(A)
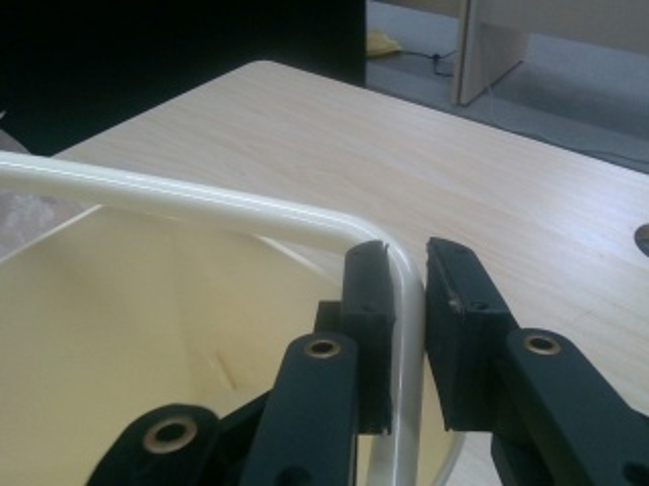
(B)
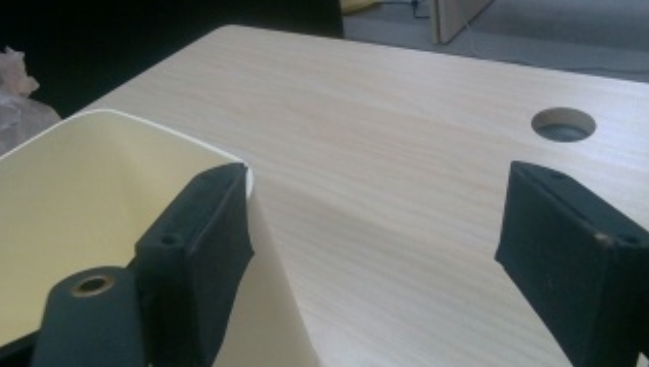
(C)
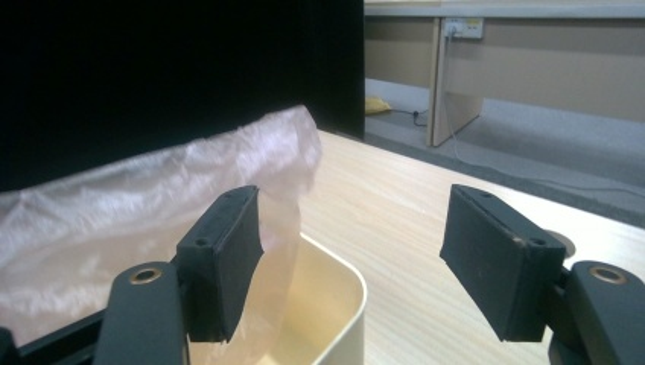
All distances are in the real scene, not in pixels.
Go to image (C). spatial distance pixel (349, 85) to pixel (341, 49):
16.9cm.
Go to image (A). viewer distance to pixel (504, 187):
38.1cm.
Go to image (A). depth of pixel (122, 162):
47.0cm.
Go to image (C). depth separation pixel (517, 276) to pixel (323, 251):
14.4cm.
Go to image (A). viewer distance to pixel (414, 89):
188.5cm.
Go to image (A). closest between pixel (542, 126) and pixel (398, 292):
Pixel (398, 292).
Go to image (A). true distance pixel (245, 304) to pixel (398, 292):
10.4cm.
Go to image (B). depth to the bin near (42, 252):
26.1cm.
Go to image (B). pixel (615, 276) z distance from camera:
6.8cm.
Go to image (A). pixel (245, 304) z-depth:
18.3cm.
